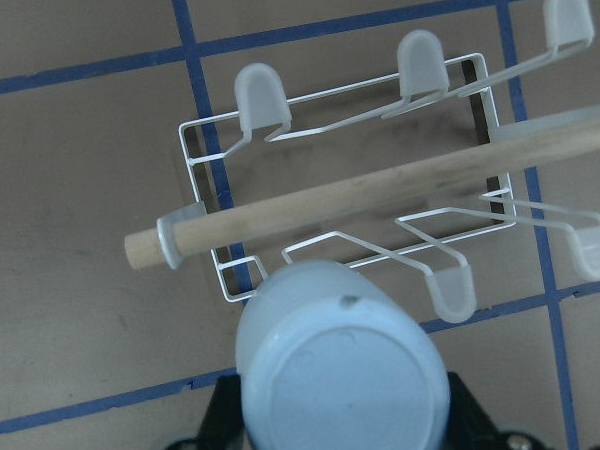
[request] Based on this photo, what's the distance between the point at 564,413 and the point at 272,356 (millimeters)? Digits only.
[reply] 365
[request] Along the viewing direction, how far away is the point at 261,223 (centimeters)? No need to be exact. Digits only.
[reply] 18
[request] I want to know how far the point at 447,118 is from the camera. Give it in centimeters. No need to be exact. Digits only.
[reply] 36
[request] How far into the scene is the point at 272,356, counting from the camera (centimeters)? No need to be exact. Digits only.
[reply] 13
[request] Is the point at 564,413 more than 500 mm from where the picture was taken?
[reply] no
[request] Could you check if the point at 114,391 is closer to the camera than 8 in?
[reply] no
